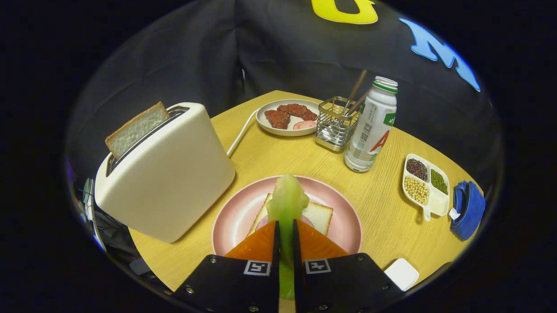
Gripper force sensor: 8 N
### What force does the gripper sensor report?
The gripper force sensor reports 8 N.

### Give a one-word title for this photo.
Breakfast

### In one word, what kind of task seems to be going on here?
Cooking

### Which one is more in the foreground, the point at (x=320, y=258) or the square white bread slice seen at (x=319, y=216)? Reply in plain English.
Between the point at (x=320, y=258) and the square white bread slice seen at (x=319, y=216), the one closer to the camera is the point at (x=320, y=258).

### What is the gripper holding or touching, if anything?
The gripper is holding a pale green, leafy-looking item between its orange-tipped jaws.

